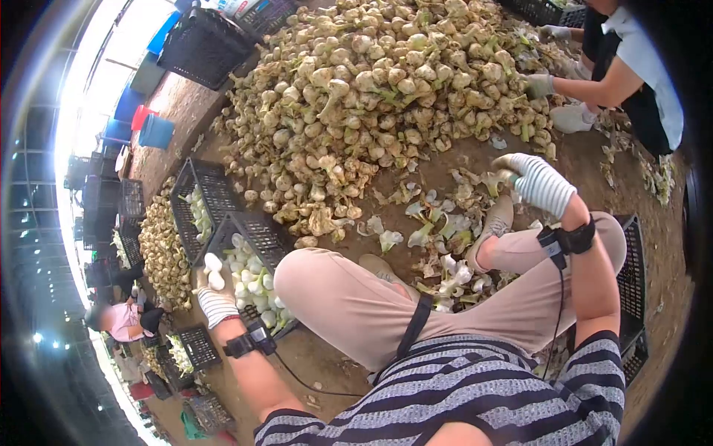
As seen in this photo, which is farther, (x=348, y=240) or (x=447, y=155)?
(x=348, y=240)

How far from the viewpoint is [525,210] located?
0.588 metres

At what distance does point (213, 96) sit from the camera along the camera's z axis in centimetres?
97.3

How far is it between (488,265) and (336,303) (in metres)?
0.423

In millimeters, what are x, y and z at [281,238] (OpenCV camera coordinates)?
(-287, 59, 867)

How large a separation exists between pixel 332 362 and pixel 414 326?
0.577 m

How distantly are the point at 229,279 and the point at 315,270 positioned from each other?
22.8 cm

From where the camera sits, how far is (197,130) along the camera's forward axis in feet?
3.502

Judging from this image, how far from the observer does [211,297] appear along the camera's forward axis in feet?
1.188

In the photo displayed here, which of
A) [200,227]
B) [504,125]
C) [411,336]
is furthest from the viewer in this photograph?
[200,227]

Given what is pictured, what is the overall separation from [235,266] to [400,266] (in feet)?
2.004

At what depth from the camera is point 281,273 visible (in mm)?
395

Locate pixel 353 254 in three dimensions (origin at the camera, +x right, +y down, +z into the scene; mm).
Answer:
(-1, 103, 771)

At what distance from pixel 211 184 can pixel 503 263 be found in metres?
1.151

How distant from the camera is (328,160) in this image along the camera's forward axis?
64.6 centimetres

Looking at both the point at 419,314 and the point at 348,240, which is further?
the point at 348,240

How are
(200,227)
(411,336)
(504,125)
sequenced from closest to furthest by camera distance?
1. (411,336)
2. (504,125)
3. (200,227)

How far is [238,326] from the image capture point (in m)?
0.357

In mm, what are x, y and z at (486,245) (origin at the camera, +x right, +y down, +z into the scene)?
(355, 58, 535)

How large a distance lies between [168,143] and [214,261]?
58.98 inches

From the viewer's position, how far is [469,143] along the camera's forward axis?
0.624 metres

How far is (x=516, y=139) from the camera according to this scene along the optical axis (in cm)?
58.3

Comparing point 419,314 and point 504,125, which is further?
point 504,125
